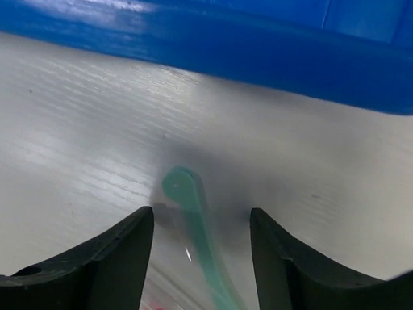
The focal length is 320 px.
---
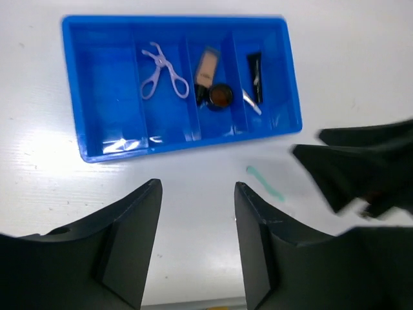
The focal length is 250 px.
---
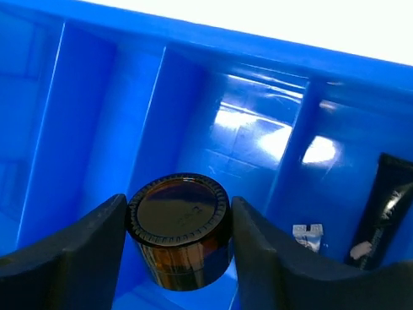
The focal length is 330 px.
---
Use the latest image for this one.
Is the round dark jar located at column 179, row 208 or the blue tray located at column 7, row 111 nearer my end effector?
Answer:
round dark jar
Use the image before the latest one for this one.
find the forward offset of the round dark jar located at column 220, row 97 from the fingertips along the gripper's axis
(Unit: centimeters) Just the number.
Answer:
27.9
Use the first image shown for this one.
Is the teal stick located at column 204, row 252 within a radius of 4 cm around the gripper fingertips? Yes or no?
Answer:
yes
